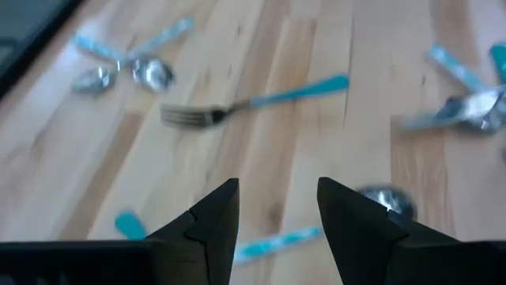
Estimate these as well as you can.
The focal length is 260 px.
The teal handle near x=278, y=242 lies roughly 117 millimetres from the fingertips.
Relative to the jaws, the side-to-side position of the fork near x=236, y=108 is 32 millimetres to the left.
The fork near x=236, y=108 sits 284 millimetres from the camera.
